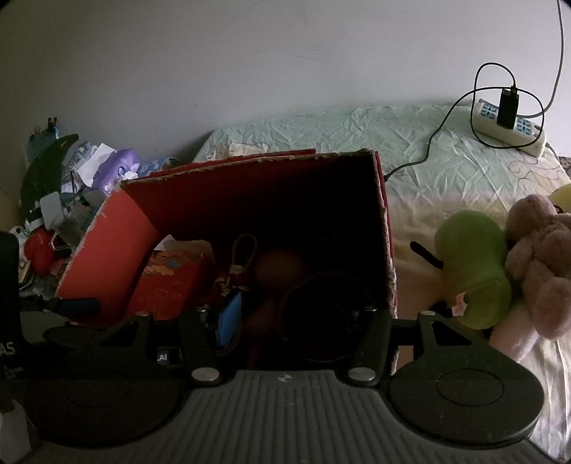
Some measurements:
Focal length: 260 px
Estimate how far from the lens the red cardboard box seen at (249,192) is. Reply in plain English.

25.8 centimetres from the camera.

Between the green plush seen at (475,271) and point (195,225), how far is it? Reply in plain English.

My estimate is 30.4 centimetres.

I need to know which of the green plush seen at (475,271) and point (200,269) is farther from the camera. Reply in plain English.

It would be point (200,269).

Guess how far point (195,225) is from the lens. Reply in plain English.

Looks like 31.4 centimetres.

Find the real distance, not the image one, between point (407,306) and point (486,108). Reply in plain English.

That's roughly 45.0 centimetres.

What's the camera depth reading for point (298,153)? Reply in plain English.

Maybe 22.2 centimetres.

what depth is point (407,306) at
Reply in plain English.

23.3 centimetres or so.

